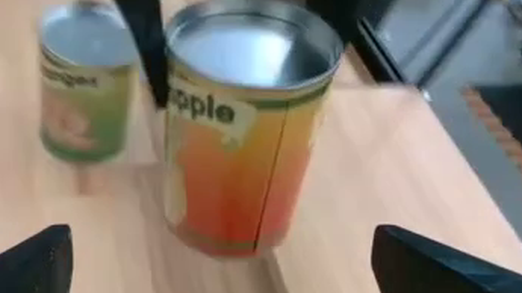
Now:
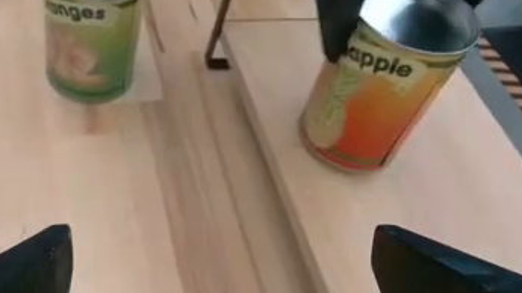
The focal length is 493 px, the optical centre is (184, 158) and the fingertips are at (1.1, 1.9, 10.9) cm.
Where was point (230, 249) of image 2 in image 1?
out of view
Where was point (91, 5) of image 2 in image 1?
[84, 73]
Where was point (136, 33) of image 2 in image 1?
[129, 101]
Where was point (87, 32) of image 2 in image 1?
[79, 97]
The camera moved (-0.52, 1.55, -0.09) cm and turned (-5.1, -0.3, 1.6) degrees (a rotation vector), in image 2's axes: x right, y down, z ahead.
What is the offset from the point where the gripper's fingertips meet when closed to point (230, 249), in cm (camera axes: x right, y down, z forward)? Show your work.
Match in image 1: out of view, so can't triangulate
Depth by eye ~ 32.7 cm
Right of the camera = (x - centre x) * depth / focal length = (230 - 184) * 32.7 / 493 = 3.1 cm
Down from the camera = (y - centre y) * depth / focal length = (249 - 158) * 32.7 / 493 = 6.0 cm
From the fingertips = (right, down, depth) - fingertips = (3.1, 6.0, 32.7) - (1.1, 1.9, 10.9) = (2.0, 4.1, 21.8) cm
Would closing now pinch that exact spot? no
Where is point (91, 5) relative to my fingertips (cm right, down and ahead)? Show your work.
Match in image 1: (84, 73)
Lens distortion: small
With the camera's turn undone = (84, 73) rotated by (5.1, 0.3, -1.6) degrees = (82, 30)
Parallax in y = 30 - 5 = 25 px
Pixels from centre = 30 - 158 = -128 px
Depth = (focal length * move down - pixels from centre * move ahead) / parallax = (493 * 1.55 - (-128) * (-0.09)) / 25 = (764.15 - 11.52) / 25 = 752.63 / 25 = 30.1 cm
Right of the camera = (x - centre x) * depth / focal length = (91 - 184) * 30.1 / 493 = -5.7 cm
Down from the camera = (y - centre y) * depth / focal length = (5 - 158) * 30.1 / 493 = -9.3 cm
From the fingertips = (right, down, depth) - fingertips = (-5.7, -9.3, 30.1) - (1.1, 1.9, 10.9) = (-6.8, -11.2, 19.2) cm
Would closing now pinch that exact spot? no
